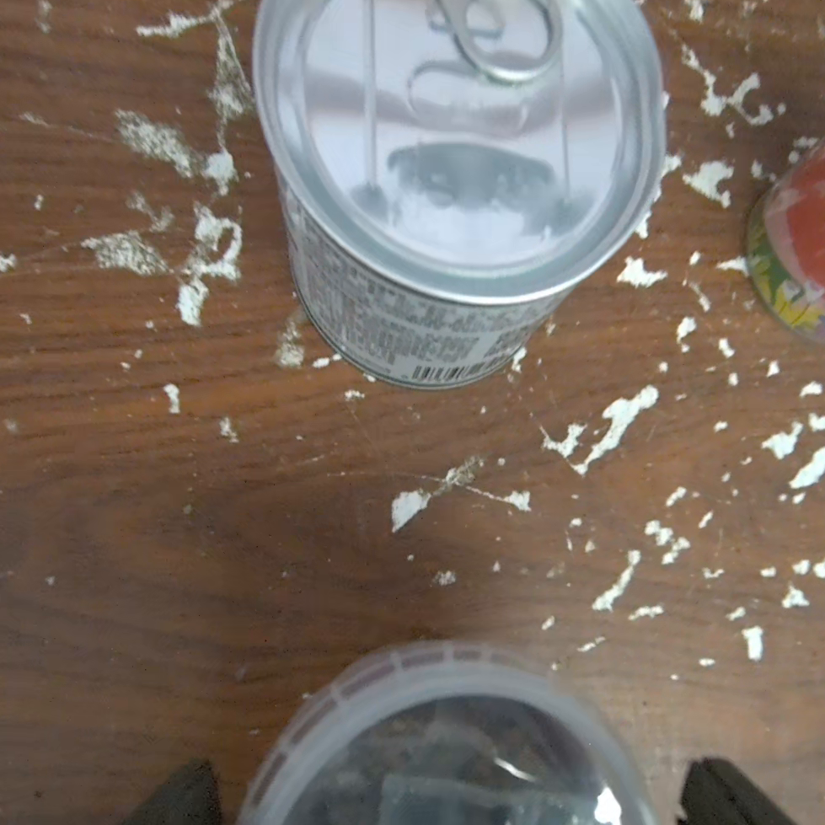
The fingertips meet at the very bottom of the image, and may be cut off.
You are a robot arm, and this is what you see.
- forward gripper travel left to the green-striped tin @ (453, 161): 5.2 centimeters.
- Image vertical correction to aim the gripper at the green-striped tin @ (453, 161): Up.
